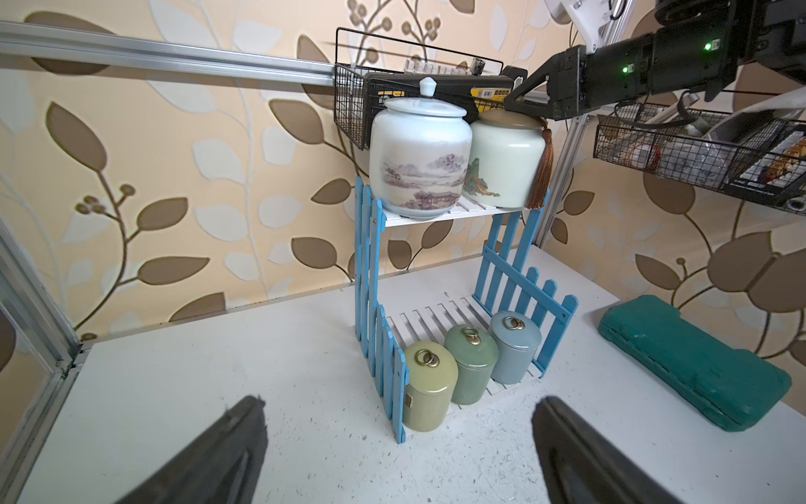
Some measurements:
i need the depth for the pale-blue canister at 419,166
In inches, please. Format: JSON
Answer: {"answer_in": 12.0}
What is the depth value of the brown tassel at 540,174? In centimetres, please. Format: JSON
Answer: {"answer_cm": 39.4}
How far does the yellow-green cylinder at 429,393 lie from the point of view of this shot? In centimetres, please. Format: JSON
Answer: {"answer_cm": 35.2}
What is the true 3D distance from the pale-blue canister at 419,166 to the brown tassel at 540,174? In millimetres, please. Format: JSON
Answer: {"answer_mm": 197}
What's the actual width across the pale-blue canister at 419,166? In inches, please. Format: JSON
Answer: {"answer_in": 4.5}
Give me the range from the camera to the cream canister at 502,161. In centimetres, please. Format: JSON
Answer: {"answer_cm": 38.2}
